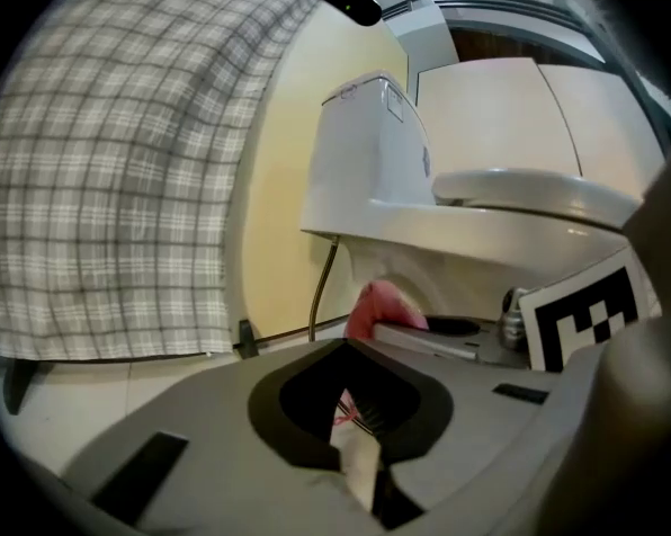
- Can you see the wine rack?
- no
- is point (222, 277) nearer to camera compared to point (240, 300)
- yes
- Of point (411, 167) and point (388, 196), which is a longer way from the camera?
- point (411, 167)
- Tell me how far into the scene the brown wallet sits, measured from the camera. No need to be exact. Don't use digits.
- can't see any brown wallet
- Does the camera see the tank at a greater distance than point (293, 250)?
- no
